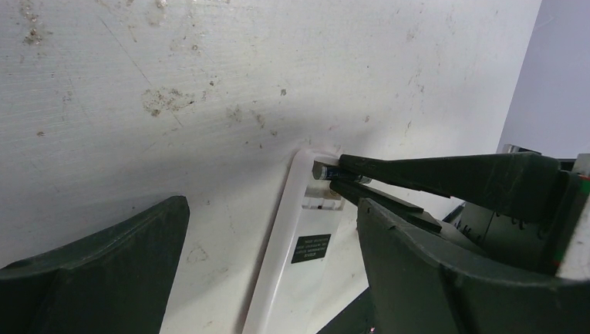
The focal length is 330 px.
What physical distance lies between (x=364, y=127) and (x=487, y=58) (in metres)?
0.274

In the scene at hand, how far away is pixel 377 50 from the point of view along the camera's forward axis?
0.232 metres

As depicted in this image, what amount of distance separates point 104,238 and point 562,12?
750 millimetres

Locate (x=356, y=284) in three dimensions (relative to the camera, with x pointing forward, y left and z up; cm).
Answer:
(33.6, -6.1, -11.7)

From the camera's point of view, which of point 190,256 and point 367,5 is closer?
point 190,256

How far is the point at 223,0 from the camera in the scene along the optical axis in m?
0.136

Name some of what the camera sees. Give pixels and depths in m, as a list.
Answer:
- remote control (288, 273): 0.202 m

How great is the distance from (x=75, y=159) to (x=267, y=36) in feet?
0.322

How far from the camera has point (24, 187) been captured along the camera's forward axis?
0.104 meters

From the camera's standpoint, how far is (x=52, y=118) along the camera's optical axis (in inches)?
4.09

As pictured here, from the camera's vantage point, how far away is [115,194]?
0.127 metres

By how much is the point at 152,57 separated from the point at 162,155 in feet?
0.129

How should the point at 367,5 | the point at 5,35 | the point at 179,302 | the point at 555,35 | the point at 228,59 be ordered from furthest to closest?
1. the point at 555,35
2. the point at 367,5
3. the point at 179,302
4. the point at 228,59
5. the point at 5,35

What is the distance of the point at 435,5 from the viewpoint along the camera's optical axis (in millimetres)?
275

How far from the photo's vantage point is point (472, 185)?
142 millimetres

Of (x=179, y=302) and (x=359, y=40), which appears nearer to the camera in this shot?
(x=179, y=302)

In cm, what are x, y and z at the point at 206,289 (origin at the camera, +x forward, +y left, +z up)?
(18.1, 4.9, -6.7)

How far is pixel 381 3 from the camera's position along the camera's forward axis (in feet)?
0.717
